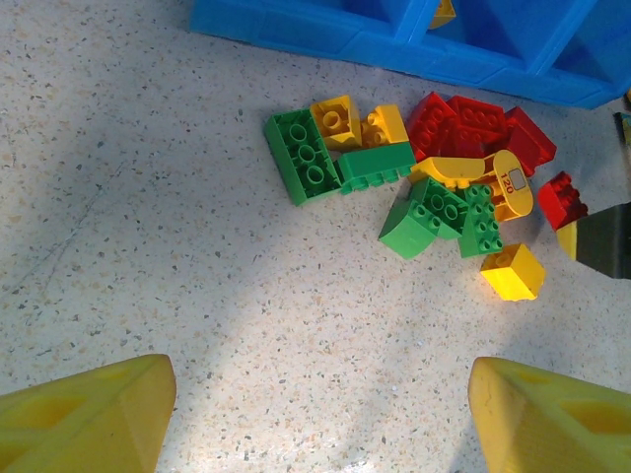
Operator: From the camera's viewpoint, on which side of the green brick @ (x=480, y=238) is the green lego @ (x=294, y=138) not located: left or right?
Robot: right
Operator: Making a two-panel strip of the green lego @ (x=294, y=138) and the green brick @ (x=480, y=238) arranged as they are in the photo, which panel goes on the right, the green brick @ (x=480, y=238) or the green lego @ (x=294, y=138)?
Robot: the green brick
